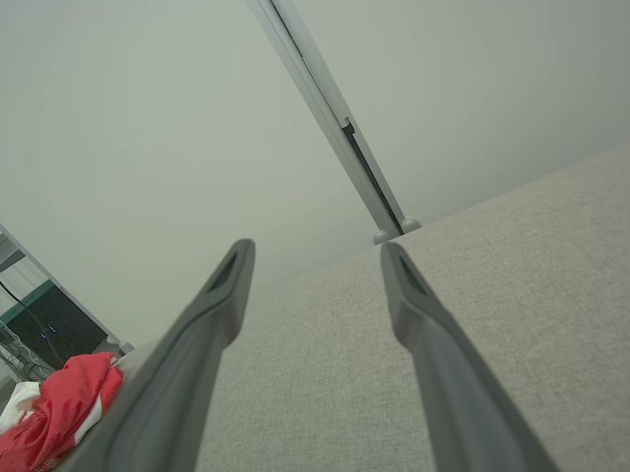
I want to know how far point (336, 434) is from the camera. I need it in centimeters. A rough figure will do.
23
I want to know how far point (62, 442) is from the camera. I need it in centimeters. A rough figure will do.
39
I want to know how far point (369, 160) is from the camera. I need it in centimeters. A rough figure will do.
66
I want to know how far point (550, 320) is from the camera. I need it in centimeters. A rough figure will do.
21
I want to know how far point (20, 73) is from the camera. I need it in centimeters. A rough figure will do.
69
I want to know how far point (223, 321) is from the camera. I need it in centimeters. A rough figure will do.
8
